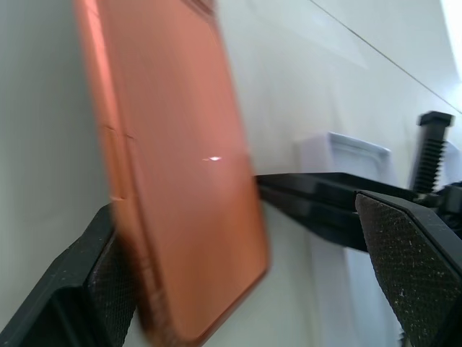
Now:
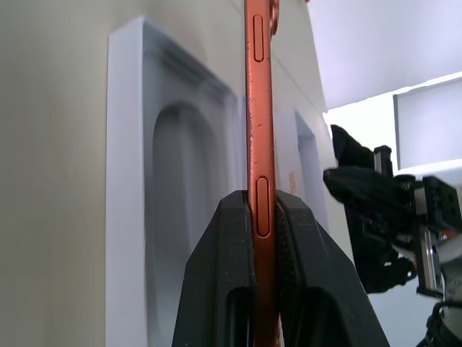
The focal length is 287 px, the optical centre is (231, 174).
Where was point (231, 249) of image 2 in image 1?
on the gripper
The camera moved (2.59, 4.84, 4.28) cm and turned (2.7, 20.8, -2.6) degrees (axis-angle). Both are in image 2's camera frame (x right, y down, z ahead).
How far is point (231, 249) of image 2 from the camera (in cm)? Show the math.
Same point in image 1: it moves with the camera, so can't triangulate
Depth by eye ≈ 6.4 cm
